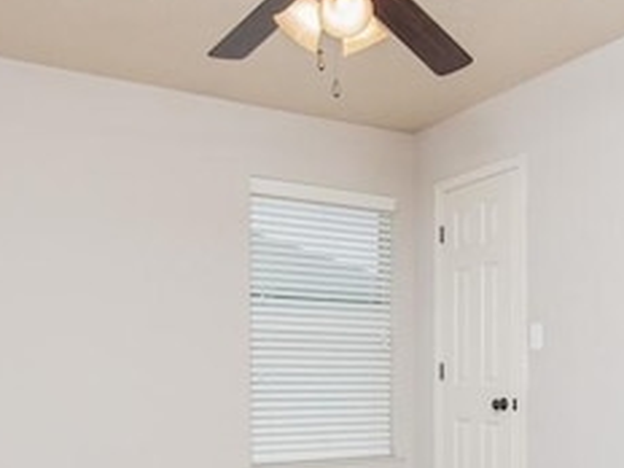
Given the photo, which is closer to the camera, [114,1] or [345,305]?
[114,1]

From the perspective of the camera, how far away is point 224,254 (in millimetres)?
4308

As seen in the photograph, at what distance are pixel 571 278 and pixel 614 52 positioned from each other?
3.19 ft

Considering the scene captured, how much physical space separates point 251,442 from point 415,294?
130 centimetres

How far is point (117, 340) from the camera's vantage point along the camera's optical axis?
4005mm

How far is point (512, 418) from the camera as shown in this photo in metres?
3.87

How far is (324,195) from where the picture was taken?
15.2ft

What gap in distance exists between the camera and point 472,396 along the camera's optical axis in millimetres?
4209

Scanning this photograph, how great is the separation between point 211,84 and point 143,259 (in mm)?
910

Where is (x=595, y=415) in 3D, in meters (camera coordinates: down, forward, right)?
(0.79, 3.38, 1.24)

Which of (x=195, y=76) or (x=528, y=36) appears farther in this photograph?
(x=195, y=76)

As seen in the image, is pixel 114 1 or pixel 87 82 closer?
pixel 114 1

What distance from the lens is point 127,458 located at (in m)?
3.93

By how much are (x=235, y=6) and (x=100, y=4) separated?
0.51 meters

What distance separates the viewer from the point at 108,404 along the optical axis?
12.9 feet

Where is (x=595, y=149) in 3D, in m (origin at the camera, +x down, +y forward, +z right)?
(-0.36, 3.57, 1.25)

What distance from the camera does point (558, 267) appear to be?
3.70 metres

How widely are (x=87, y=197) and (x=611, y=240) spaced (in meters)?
2.41

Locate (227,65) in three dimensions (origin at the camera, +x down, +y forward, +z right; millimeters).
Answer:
(-734, 3928, -365)

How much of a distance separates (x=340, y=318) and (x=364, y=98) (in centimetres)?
120

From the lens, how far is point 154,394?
4.04 meters
